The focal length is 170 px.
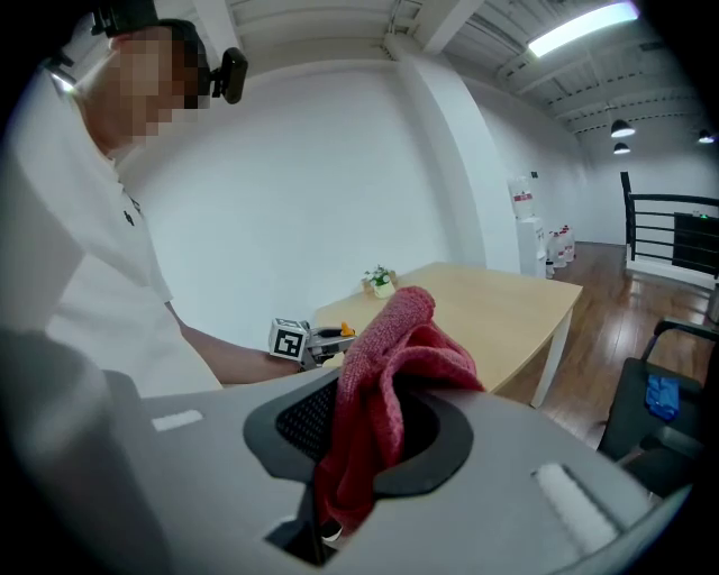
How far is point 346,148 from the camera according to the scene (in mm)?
1003

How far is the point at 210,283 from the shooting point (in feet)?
3.17

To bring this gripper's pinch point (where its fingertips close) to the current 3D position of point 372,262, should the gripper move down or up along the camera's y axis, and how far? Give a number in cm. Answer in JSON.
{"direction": "up", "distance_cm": 21.1}

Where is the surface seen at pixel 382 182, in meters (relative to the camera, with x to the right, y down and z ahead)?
(0.156, -0.731, 1.105)

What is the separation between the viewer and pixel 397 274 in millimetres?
1254

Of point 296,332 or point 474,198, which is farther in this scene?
point 474,198

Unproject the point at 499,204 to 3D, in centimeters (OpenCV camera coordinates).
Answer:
(112.7, -64.7, 107.9)

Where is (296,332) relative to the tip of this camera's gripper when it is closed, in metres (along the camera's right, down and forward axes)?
(-0.120, 0.043, 0.209)

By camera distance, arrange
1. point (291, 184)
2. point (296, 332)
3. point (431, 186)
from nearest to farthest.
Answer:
point (296, 332) < point (291, 184) < point (431, 186)

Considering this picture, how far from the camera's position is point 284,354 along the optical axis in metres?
0.31

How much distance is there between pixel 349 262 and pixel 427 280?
525mm

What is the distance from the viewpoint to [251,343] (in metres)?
1.11

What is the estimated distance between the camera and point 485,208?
1056 mm

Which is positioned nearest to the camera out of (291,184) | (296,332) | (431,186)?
(296,332)

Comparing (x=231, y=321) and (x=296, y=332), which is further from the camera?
(x=231, y=321)

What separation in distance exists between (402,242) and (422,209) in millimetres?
314

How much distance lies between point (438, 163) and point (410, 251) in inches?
31.29

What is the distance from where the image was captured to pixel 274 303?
1098 mm

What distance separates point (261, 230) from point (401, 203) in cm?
99.7

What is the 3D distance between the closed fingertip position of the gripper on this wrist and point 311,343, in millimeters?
270

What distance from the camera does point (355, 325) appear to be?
2.553 ft

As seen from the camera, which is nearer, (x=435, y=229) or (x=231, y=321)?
(x=231, y=321)

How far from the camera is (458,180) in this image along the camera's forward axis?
3.482 ft

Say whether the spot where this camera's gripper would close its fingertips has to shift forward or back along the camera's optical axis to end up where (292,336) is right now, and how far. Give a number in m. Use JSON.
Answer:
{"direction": "forward", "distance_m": 0.207}

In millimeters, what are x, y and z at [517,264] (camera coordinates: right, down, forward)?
(1447, -184, 1236)

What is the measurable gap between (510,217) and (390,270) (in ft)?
3.87

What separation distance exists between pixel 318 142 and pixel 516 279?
4.683 feet
